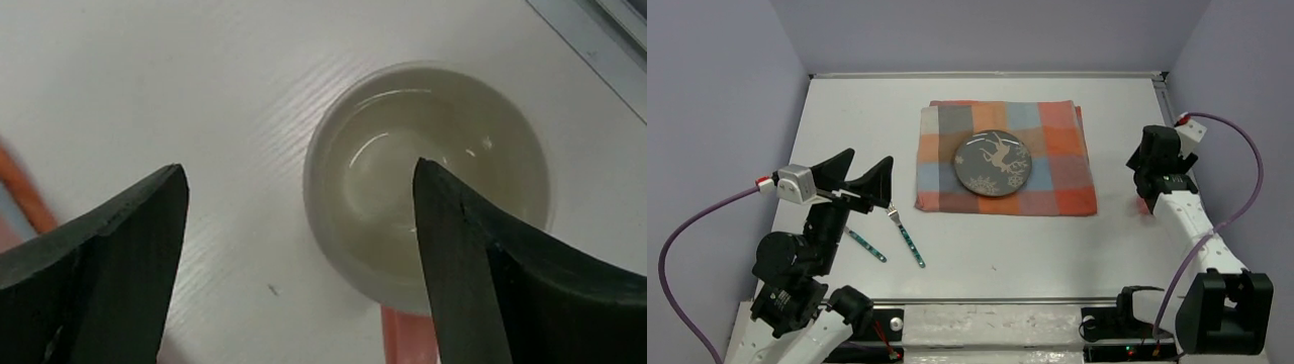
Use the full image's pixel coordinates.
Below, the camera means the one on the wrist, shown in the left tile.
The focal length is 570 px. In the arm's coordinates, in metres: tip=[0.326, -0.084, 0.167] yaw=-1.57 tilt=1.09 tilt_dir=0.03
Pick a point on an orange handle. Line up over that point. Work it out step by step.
Orange handle: at (410, 358)
Going straight down, the gripper lands at: (312, 188)
Gap right in the picture ≈ 0.032 m
Gap up in the picture ≈ -0.057 m
Picture right, in the arm's axes = (cos(yaw), sin(yaw)) = (cos(-1.57), sin(-1.57)) = (0.001, -1.000)
Picture up, in the arm's axes = (-sin(yaw), cos(yaw)) = (1.000, 0.001)
Move = gap right * picture right + gap up * picture up = 0.032 * (0.001, -1.000) + (-0.057) * (1.000, 0.001) = (-0.057, -0.032) m
Goal = tip + move = (0.326, -0.084) + (-0.057, -0.032) = (0.269, -0.116) m
Distance to move = sqrt((-0.057)^2 + (-0.032)^2) = 0.065 m
Lined up already (within 0.02 m)? 0.065 >= 0.02, so no
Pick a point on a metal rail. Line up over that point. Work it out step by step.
Metal rail: at (576, 19)
Going straight down, the gripper lands at: (312, 188)
Gap right in the picture ≈ 0.137 m
Gap up in the picture ≈ 0.095 m
Picture right, in the arm's axes = (cos(yaw), sin(yaw)) = (cos(-1.57), sin(-1.57)) = (0.001, -1.000)
Picture up, in the arm's axes = (-sin(yaw), cos(yaw)) = (1.000, 0.001)
Move = gap right * picture right + gap up * picture up = 0.137 * (0.001, -1.000) + 0.095 * (1.000, 0.001) = (0.095, -0.137) m
Goal = tip + move = (0.326, -0.084) + (0.095, -0.137) = (0.421, -0.221) m
Distance to move = sqrt(0.095^2 + (-0.137)^2) = 0.167 m
Lined up already (within 0.02 m)? 0.167 >= 0.02, so no
